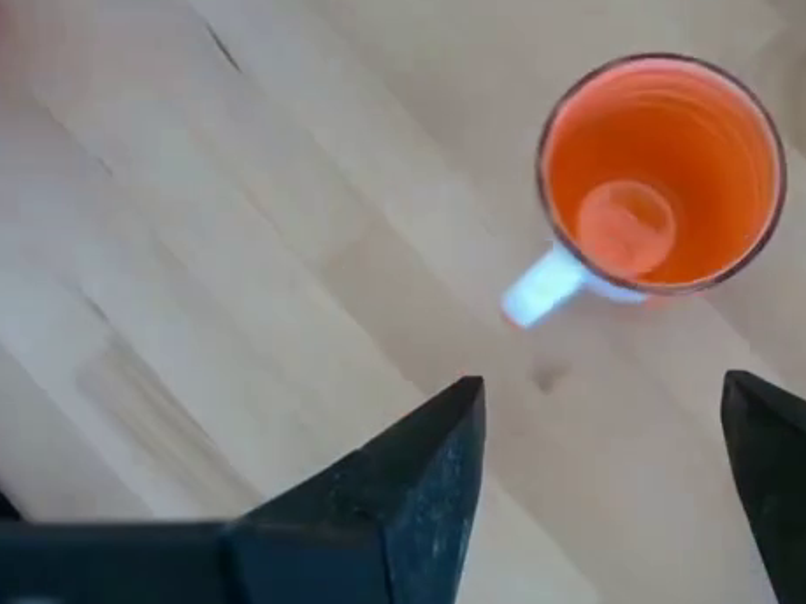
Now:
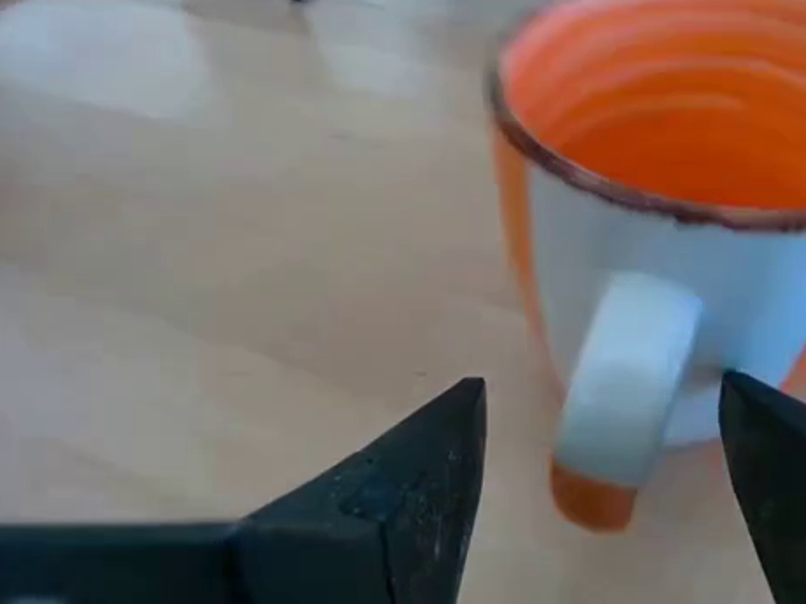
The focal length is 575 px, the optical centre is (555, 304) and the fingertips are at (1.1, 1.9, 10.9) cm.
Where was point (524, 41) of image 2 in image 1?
[599, 79]
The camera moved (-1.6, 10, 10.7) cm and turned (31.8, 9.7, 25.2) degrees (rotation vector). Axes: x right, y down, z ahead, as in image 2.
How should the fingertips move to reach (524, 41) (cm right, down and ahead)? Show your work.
Match in image 1: (599, 79)
Lens distortion: small
With the camera's turn undone = (599, 79) rotated by (-31.8, -9.7, -25.2) degrees = (475, 424)
Disparity in y = 424 - 41 = 383 px
Pixels from centre = 424 - 304 = 120 px
Depth = (focal length * move down - pixels from centre * move ahead) / disparity = (575 * 10 - 120 * 10.7) / 383 = (5750 - 1284) / 383 = 4466 / 383 = 11.7 cm
Right of the camera = (x - centre x) * depth / focal length = (524 - 555) * 11.7 / 575 = -0.6 cm
Down from the camera = (y - centre y) * depth / focal length = (41 - 304) * 11.7 / 575 = -5.4 cm
From the fingertips = (right, down, depth) - fingertips = (-0.6, -5.4, 11.7) - (1.1, 1.9, 10.9) = (-1.7, -7.3, 0.8) cm
Between the fingers? no
